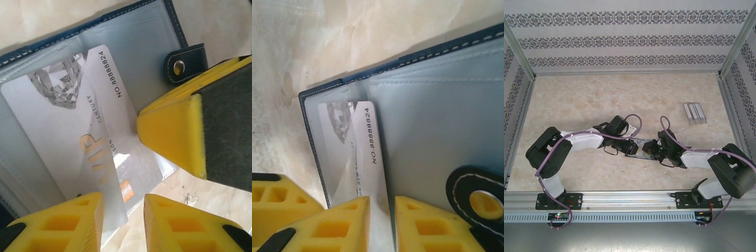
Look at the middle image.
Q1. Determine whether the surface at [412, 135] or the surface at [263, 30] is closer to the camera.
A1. The surface at [412, 135]

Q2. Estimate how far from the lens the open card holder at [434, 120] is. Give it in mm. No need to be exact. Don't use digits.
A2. Seventy-three millimetres

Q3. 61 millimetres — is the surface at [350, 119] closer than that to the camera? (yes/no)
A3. No

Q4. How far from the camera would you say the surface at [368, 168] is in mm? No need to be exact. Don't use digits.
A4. One hundred four millimetres

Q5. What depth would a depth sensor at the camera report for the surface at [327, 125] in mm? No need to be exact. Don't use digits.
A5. One hundred thirty-four millimetres

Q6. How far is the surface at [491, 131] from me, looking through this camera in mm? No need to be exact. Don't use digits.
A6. Fifty-nine millimetres

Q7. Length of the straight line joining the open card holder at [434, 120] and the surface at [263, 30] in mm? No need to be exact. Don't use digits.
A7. Two hundred eight millimetres

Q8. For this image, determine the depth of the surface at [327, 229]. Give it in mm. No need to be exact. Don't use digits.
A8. Seventy-one millimetres

